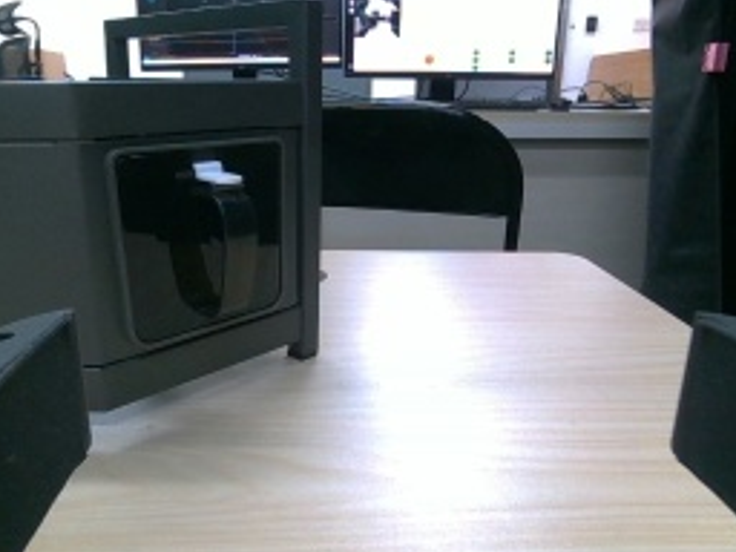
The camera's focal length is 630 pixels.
- How far does the camera sit from the point at (303, 159)? Answer in cm. Tell me briefly.
- Looks like 23.4 centimetres.
- Could you estimate how far the point at (475, 464) is from the camera? Answer in cm. Tell me briefly.
- Around 20.4 centimetres.
- Looking at this photo, what's the depth of the point at (449, 27)? Answer in cm. Answer in a sentence.
- Its depth is about 183.2 centimetres.
- What is the distance between the camera and the point at (148, 150)? Answer in cm. Answer in a sentence.
- The point at (148, 150) sits about 18.0 centimetres away.
